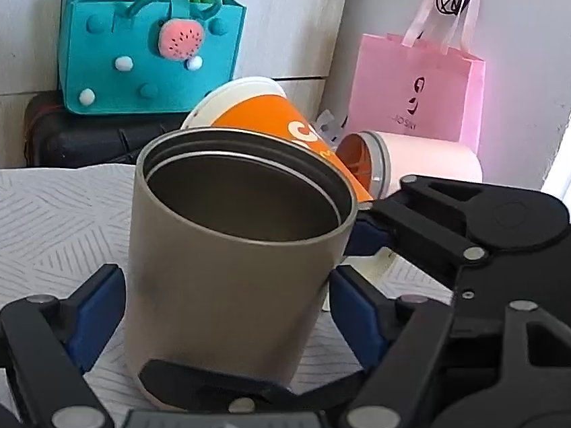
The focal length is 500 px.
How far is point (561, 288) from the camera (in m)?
0.124
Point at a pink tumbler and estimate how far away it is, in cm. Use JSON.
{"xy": [412, 159], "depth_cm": 33.6}
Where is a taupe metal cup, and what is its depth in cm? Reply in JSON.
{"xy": [230, 259], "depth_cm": 13.7}
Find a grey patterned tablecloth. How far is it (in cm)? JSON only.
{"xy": [0, 214], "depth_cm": 28.0}
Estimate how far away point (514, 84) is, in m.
0.804
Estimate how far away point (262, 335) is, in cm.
14.9
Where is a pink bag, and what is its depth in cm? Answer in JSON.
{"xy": [417, 91], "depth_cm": 93.9}
